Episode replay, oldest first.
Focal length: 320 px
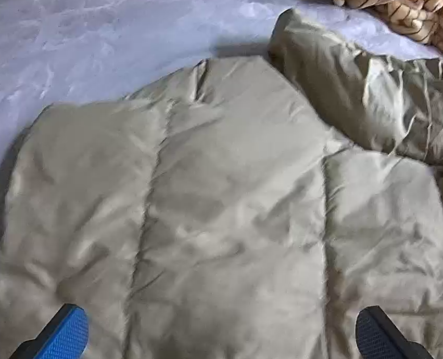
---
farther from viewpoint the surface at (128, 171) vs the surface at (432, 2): the surface at (432, 2)
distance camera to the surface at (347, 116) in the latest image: 8.5 inches
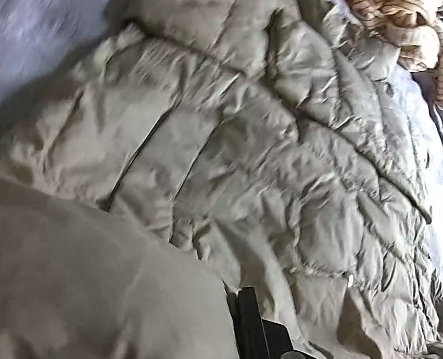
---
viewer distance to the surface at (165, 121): 8.5 inches
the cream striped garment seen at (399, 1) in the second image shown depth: 22.3 inches
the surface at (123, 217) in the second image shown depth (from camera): 6.8 inches
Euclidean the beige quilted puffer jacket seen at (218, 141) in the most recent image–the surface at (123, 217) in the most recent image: 3.6 inches
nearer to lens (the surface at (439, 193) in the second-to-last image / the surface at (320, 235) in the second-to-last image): the surface at (320, 235) in the second-to-last image
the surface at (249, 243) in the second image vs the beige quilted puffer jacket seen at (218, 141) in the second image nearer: the surface at (249, 243) in the second image
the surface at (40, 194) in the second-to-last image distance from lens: 6.3 inches
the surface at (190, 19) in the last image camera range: 10.4 inches
